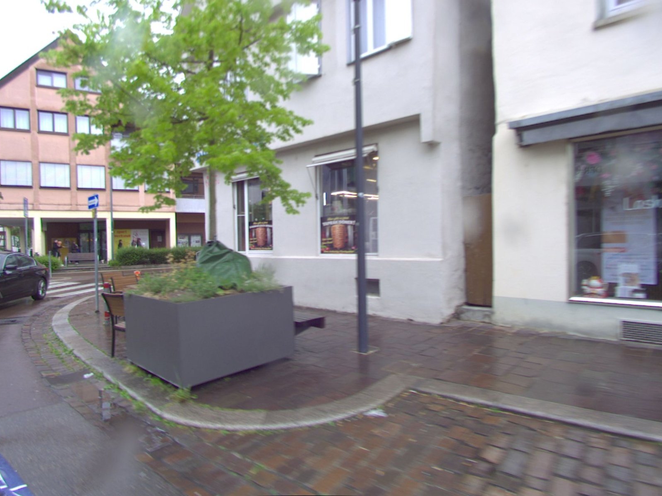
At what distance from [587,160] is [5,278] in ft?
42.1

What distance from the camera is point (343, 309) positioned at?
796cm

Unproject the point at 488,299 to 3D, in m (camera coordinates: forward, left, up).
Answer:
(6.92, -2.58, -0.82)

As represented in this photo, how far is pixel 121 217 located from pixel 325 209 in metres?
23.1

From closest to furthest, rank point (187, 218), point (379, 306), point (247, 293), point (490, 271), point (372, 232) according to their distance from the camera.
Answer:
point (247, 293) < point (490, 271) < point (379, 306) < point (372, 232) < point (187, 218)

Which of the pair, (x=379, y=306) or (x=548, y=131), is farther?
(x=379, y=306)

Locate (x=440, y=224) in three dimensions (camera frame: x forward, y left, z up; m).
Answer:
(6.74, -1.75, 0.37)

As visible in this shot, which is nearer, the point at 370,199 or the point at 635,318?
the point at 635,318

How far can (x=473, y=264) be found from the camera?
704 centimetres

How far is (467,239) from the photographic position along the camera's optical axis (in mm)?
7065

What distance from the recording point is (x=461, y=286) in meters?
7.02

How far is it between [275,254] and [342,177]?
2.31 metres

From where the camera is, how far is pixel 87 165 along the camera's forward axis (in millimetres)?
26011

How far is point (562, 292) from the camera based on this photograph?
587cm

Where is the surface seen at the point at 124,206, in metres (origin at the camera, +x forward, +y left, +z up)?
(27.07, 13.86, 2.69)

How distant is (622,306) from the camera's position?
17.8 feet

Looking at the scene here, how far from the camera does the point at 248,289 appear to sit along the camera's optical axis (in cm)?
462

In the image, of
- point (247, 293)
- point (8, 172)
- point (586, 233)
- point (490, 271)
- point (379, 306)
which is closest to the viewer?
point (247, 293)

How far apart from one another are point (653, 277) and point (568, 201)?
1.48m

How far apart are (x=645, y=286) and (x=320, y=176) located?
5597 millimetres

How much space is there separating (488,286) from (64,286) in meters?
16.4

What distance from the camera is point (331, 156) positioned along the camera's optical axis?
8090 mm
